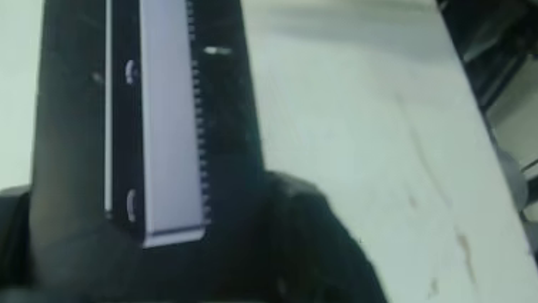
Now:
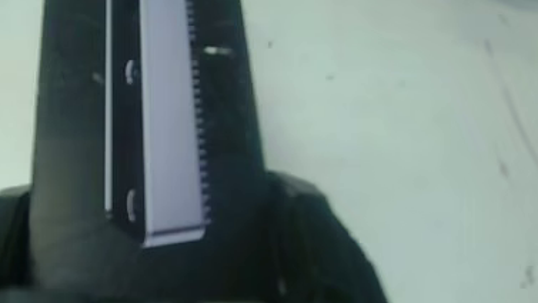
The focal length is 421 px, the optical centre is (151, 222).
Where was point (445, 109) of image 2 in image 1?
[364, 155]
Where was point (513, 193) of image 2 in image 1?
[420, 221]
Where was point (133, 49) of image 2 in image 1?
moved
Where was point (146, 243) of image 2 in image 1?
moved
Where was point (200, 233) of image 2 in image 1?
moved
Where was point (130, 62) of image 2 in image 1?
moved
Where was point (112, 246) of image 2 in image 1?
moved
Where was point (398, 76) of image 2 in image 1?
[324, 131]
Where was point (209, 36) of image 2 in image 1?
moved
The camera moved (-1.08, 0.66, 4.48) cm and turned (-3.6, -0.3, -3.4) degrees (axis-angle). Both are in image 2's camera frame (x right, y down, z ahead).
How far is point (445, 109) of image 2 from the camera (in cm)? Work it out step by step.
Same point in image 1: (364, 155)
Lens distortion: small
Corrected for the turn = (364, 155) rotated by (3.6, 0.3, 3.4) degrees = (374, 140)
Shift in x = 374 - 445 = -71 px
Pixels from centre = 374 - 151 = 223 px
Depth = (focal length * move right - pixels from centre * move ahead) / shift = (421 * (-1.08) - 223 * 4.48) / (-71) = (-454.68 - 999.04) / (-71) = -1453.72 / (-71) = 20.5 cm
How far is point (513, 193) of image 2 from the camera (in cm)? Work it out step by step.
Same point in image 1: (420, 221)
Lens distortion: small
Corrected for the turn = (420, 221) rotated by (3.6, 0.3, 3.4) degrees = (424, 211)
Shift in x = 424 - 513 = -89 px
Pixels from centre = 424 - 151 = 273 px
Depth = (focal length * move right - pixels from centre * move ahead) / shift = (421 * (-1.08) - 273 * 4.48) / (-89) = (-454.68 - 1223.04) / (-89) = -1677.72 / (-89) = 18.9 cm
